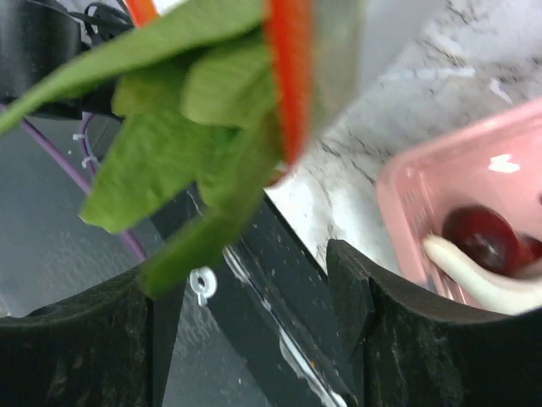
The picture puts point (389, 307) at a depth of 7.6 cm.
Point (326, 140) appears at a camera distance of 26.5 cm.
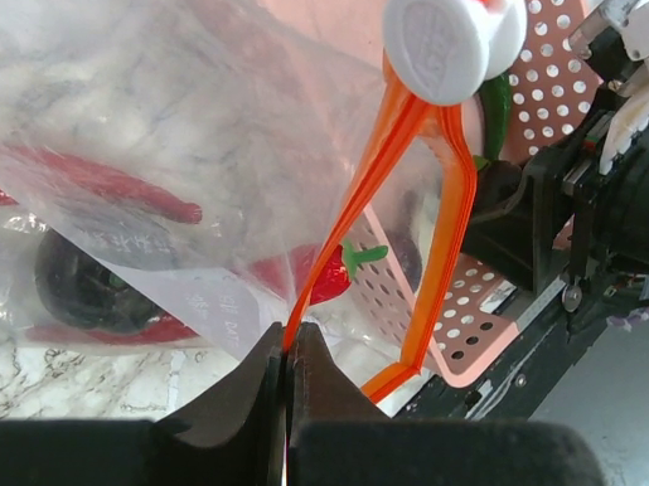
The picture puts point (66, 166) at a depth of 24.4 cm.
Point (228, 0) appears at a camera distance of 27.9 cm.
